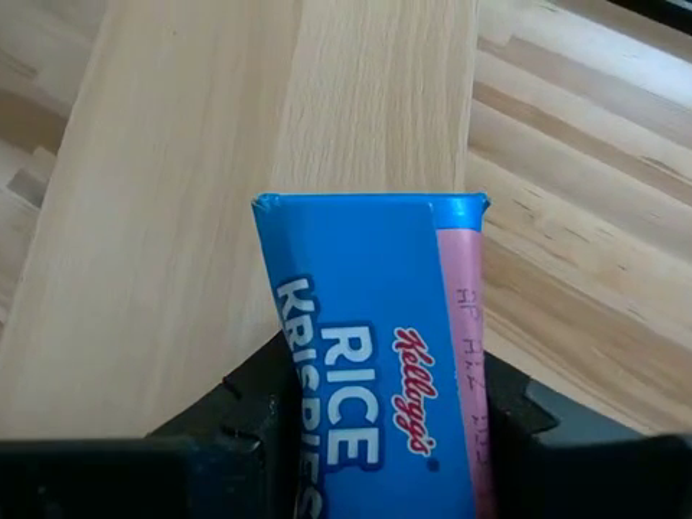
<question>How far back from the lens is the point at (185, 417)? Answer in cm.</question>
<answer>Approx. 6.1 centimetres.</answer>
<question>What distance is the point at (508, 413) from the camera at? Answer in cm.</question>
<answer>Approx. 6.6 centimetres.</answer>
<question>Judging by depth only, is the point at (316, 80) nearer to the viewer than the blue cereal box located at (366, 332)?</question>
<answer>No.</answer>
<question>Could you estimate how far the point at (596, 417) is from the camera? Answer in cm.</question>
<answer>Approx. 6.5 centimetres.</answer>
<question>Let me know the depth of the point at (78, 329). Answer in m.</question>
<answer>Approx. 0.202 metres.</answer>
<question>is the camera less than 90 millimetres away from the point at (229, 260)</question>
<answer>No.</answer>
